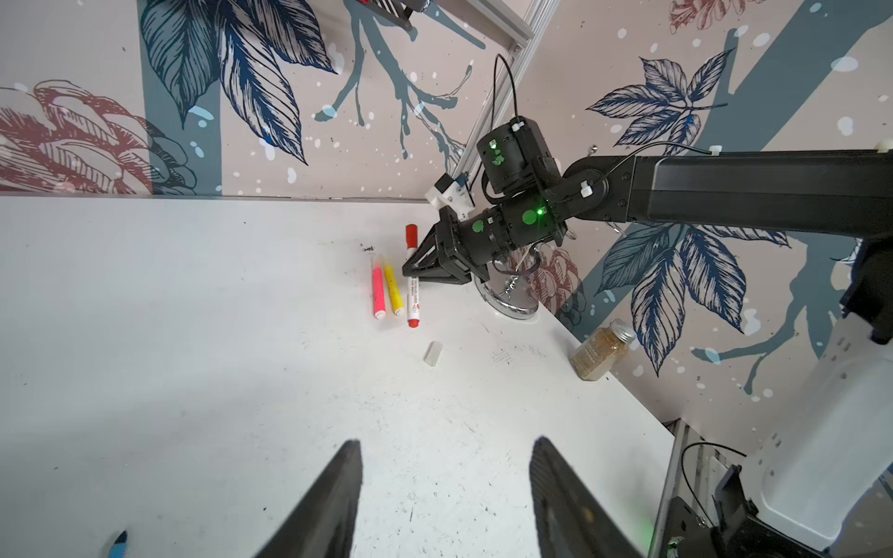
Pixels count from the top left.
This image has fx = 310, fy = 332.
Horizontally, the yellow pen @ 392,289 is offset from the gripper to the left.
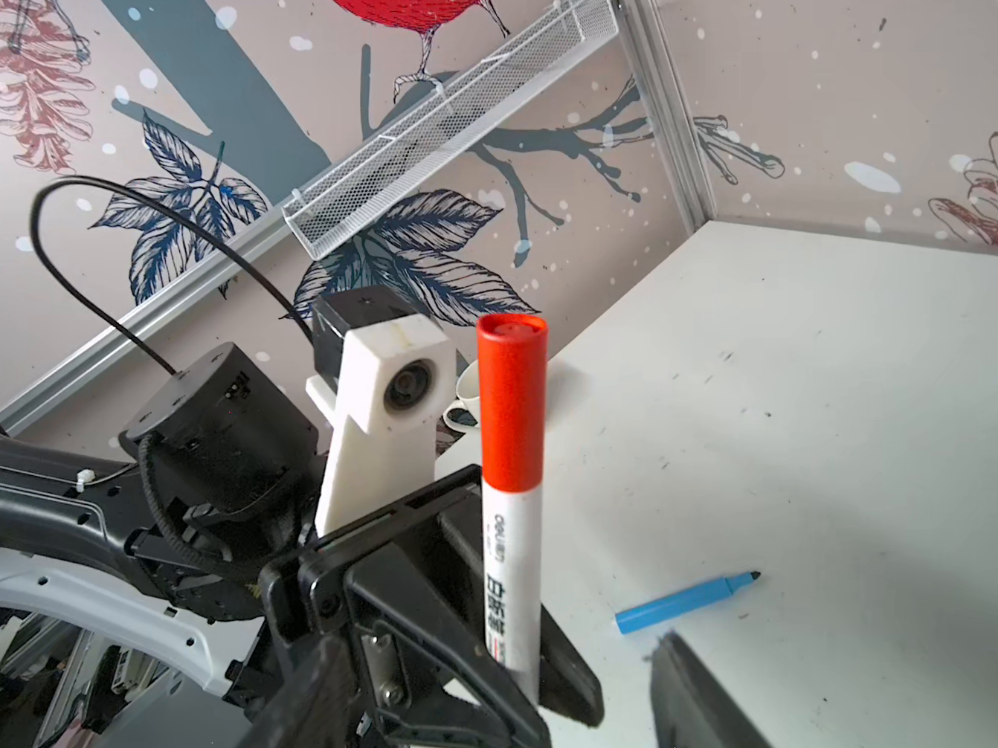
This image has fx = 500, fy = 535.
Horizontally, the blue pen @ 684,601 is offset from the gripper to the right.
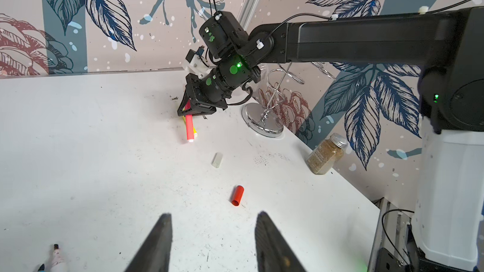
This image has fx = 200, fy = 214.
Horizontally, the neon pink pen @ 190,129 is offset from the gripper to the left.
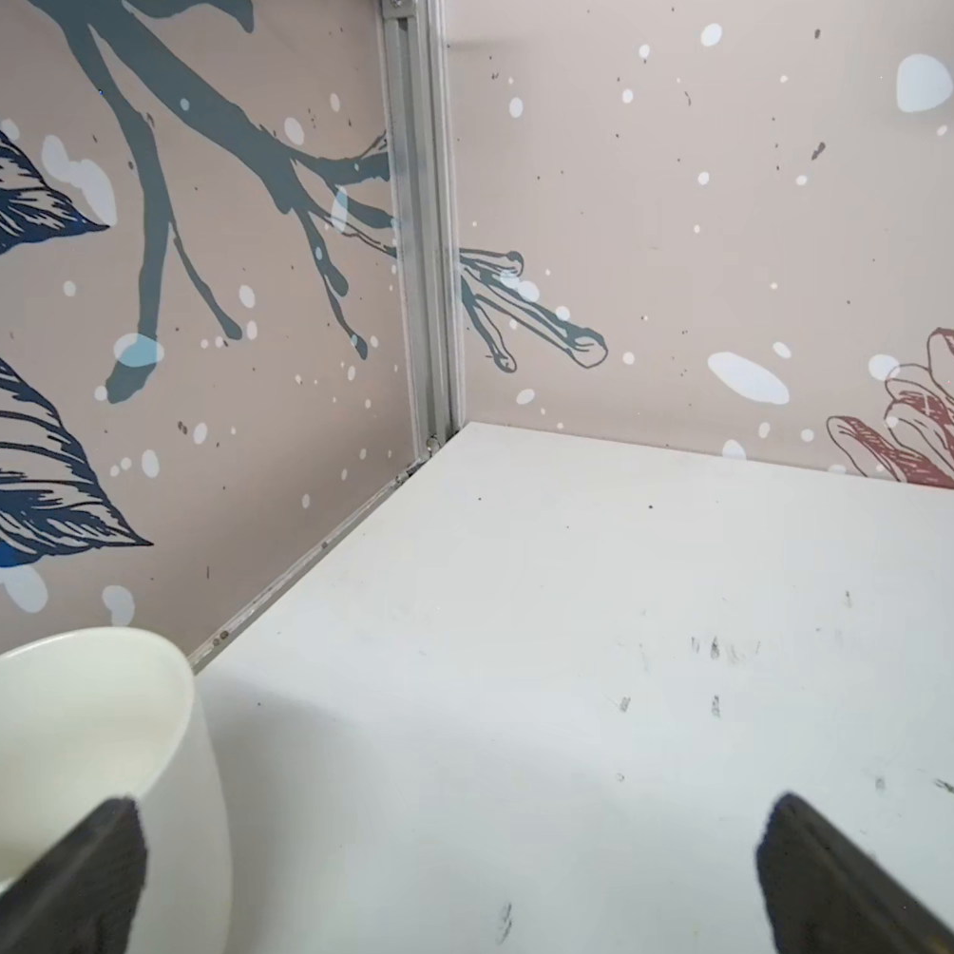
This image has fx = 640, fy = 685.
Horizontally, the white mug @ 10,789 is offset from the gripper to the left.
